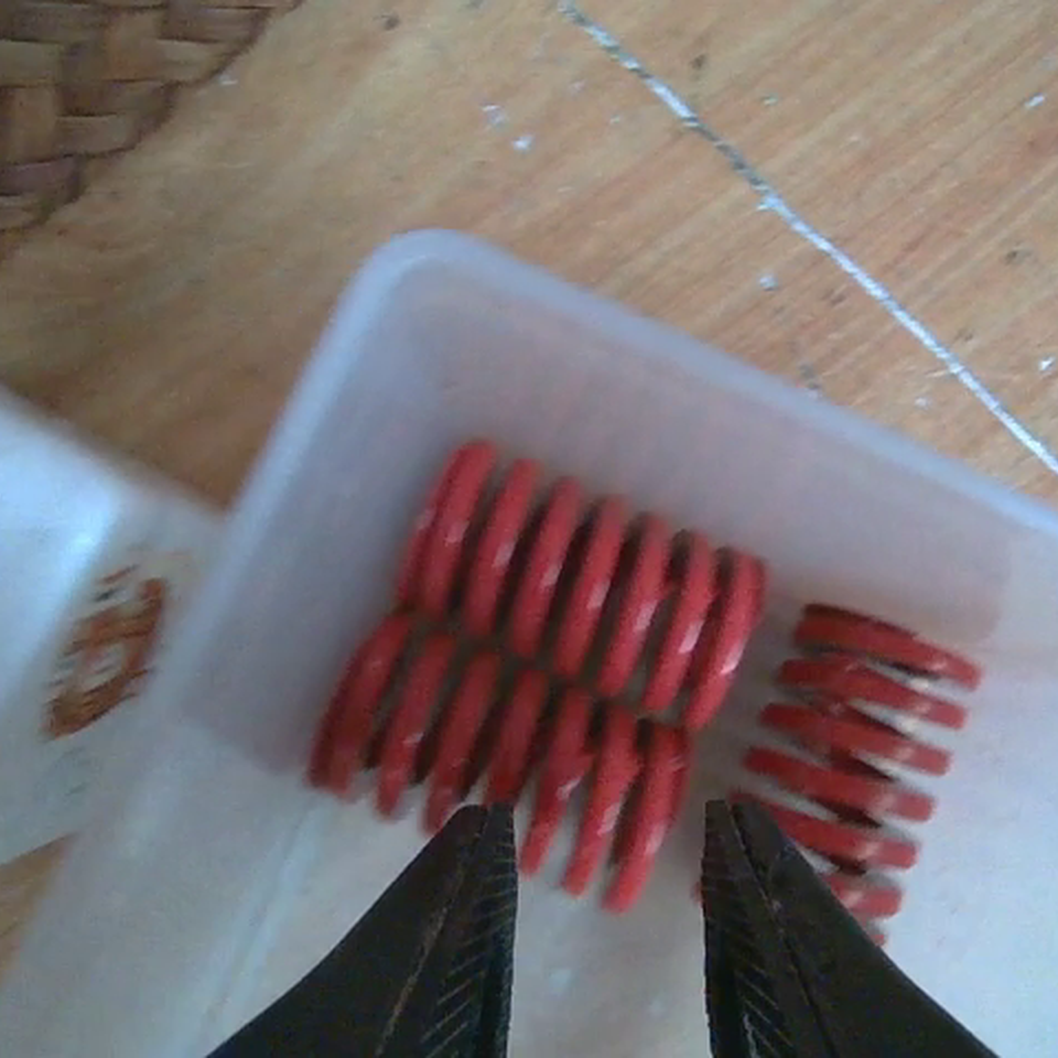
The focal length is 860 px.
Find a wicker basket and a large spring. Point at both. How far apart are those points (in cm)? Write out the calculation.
Wicker basket: at (7, 98), depth ≈ 12.3 cm
Large spring: at (435, 710), depth ≈ 12.3 cm
Gap across the image ≈ 10.8 cm
Depth gap = 12.3 − 12.3 = 0.0 cm
Total distance = √(gap across the image² + depth gap²) = √(10.8² + 0.0²) = 10.8 cm
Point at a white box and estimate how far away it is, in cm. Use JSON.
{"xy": [483, 351], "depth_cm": 10.1}
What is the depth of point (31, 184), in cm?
13.6
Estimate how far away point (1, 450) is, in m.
0.096
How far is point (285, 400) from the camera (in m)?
0.154
